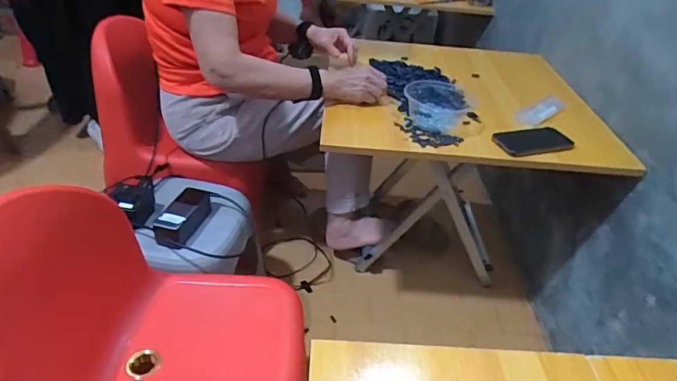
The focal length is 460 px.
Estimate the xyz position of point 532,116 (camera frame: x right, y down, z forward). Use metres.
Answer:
(0.402, -0.153, 0.949)

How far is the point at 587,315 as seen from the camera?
107.2 centimetres

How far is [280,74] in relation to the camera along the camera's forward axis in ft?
2.98

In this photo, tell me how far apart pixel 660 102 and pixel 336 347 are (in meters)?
0.77

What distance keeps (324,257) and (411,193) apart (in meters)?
0.43

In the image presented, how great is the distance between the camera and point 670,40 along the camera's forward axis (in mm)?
841

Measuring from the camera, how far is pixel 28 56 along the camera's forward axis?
221.9cm

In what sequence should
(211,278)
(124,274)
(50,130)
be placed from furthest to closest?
1. (50,130)
2. (211,278)
3. (124,274)

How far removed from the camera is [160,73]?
1019 millimetres

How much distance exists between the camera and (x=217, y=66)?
847mm

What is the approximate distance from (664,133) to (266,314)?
0.77 meters

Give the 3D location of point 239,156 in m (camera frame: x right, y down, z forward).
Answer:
(-0.232, -0.080, 1.069)

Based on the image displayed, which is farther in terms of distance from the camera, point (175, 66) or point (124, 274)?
point (175, 66)

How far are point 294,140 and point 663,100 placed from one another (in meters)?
0.75

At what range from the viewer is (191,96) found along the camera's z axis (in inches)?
39.07

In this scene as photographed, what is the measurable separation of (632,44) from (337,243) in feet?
2.63

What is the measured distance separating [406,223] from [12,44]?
2.21 m

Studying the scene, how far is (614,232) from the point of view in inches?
36.76

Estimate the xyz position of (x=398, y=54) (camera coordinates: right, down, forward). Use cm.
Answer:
(16.1, -36.4, 122.2)

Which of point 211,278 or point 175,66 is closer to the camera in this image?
point 211,278

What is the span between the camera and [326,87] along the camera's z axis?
95.5 cm

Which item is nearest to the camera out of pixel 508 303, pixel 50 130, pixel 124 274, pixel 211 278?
pixel 124 274

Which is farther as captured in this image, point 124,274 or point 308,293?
point 308,293
